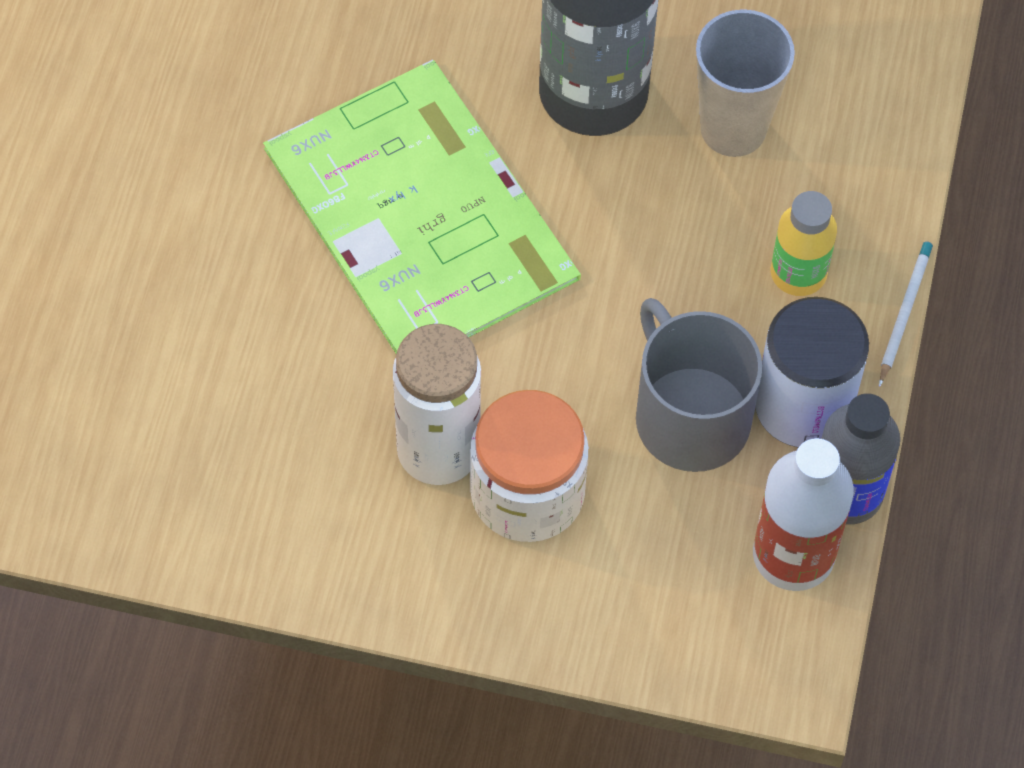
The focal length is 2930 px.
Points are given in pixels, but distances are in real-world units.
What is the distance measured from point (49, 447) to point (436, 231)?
0.341 meters

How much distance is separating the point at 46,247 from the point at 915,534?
1.194m

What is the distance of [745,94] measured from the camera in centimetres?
220.9

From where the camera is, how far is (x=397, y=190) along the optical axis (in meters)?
2.284

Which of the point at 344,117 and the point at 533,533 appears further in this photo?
the point at 344,117

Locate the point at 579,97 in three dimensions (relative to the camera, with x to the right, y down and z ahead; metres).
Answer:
(0.052, -0.222, 2.272)

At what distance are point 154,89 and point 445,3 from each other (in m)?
0.246

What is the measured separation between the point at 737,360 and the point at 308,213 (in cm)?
35.8

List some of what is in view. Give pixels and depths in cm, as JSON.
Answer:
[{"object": "can", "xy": [810, 367], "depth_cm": 210.6}, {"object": "mug", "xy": [696, 387], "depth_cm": 221.6}]

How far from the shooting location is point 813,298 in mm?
2132

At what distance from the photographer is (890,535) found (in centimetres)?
312.0

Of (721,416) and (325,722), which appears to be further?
(325,722)

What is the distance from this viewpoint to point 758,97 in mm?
2217

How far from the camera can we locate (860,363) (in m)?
2.110

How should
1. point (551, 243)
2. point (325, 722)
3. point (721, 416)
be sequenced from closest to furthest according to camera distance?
point (721, 416)
point (551, 243)
point (325, 722)

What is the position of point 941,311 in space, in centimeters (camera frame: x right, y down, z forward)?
(47.5, -8.0, 324.2)

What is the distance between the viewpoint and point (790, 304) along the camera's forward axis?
83.89 inches

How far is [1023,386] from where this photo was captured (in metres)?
3.202
